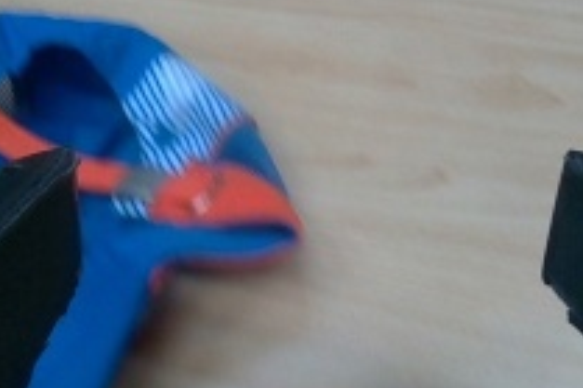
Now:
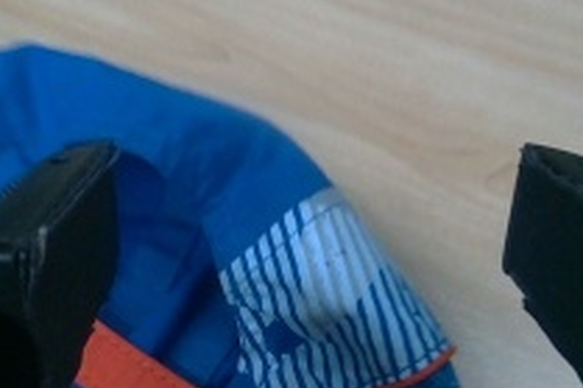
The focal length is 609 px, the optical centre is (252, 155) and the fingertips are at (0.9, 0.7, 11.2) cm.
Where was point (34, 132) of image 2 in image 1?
[11, 55]
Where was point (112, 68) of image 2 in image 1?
[57, 20]
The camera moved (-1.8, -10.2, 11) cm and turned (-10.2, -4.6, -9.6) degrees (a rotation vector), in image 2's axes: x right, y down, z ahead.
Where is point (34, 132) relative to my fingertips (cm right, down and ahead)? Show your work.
In image 1: (11, 55)
Lens distortion: small
With the camera's turn undone = (11, 55) rotated by (10.2, 4.6, 9.6) degrees = (84, -93)
Disparity in y = -93 - 132 = -225 px
Pixels from centre = -93 - 155 = -248 px
Depth = (focal length * move down - pixels from centre * move ahead) / disparity = (609 * (-10.2) - (-248) * 11) / (-225) = (-6211.8 - (-2728)) / (-225) = -3483.8 / (-225) = 15.5 cm
Right of the camera = (x - centre x) * depth / focal length = (34 - 252) * 15.5 / 609 = -5.5 cm
Down from the camera = (y - centre y) * depth / focal length = (132 - 155) * 15.5 / 609 = -0.6 cm
Offset = (right, down, depth) - fingertips = (-5.5, -0.6, 15.5) - (0.9, 0.7, 11.2) = (-6.4, -1.3, 4.3) cm
Is that point where the fingertips would close? no
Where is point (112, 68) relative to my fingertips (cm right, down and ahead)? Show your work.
In image 1: (57, 20)
Lens distortion: small
With the camera's turn undone = (57, 20) rotated by (10.2, 4.6, 9.6) degrees = (135, -124)
Disparity in y = -124 - 68 = -192 px
Pixels from centre = -124 - 155 = -279 px
Depth = (focal length * move down - pixels from centre * move ahead) / disparity = (609 * (-10.2) - (-279) * 11) / (-192) = (-6211.8 - (-3069)) / (-192) = -3142.8 / (-192) = 16.4 cm
Right of the camera = (x - centre x) * depth / focal length = (112 - 252) * 16.4 / 609 = -3.8 cm
Down from the camera = (y - centre y) * depth / focal length = (68 - 155) * 16.4 / 609 = -2.3 cm
Offset = (right, down, depth) - fingertips = (-3.8, -2.3, 16.4) - (0.9, 0.7, 11.2) = (-4.7, -3.0, 5.2) cm
Is that point where the fingertips would close? no
